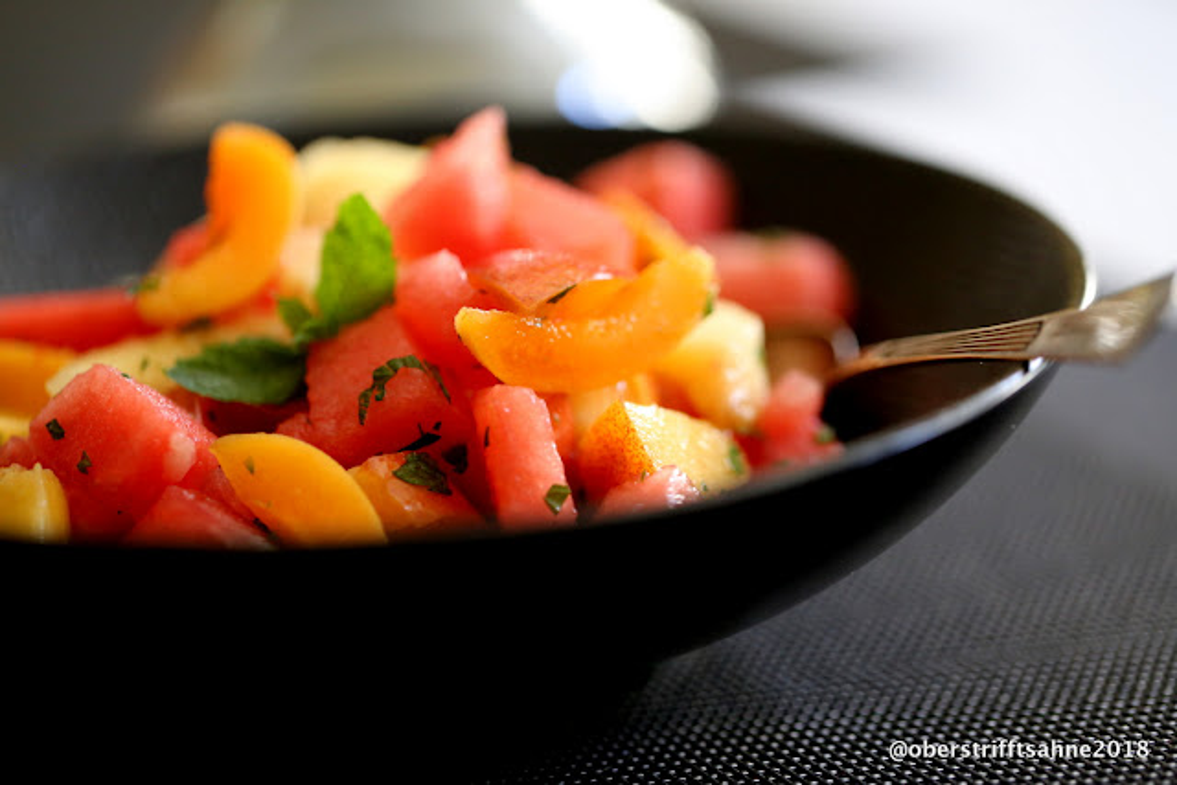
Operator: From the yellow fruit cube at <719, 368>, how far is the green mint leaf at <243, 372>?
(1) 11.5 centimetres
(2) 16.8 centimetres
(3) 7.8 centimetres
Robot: (1) 11.5 centimetres
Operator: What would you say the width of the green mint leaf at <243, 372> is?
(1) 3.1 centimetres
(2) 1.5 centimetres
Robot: (2) 1.5 centimetres
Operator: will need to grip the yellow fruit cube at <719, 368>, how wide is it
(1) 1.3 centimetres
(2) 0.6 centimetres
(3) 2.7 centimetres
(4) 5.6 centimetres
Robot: (3) 2.7 centimetres
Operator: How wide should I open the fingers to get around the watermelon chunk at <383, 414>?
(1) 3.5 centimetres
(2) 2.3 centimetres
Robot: (1) 3.5 centimetres
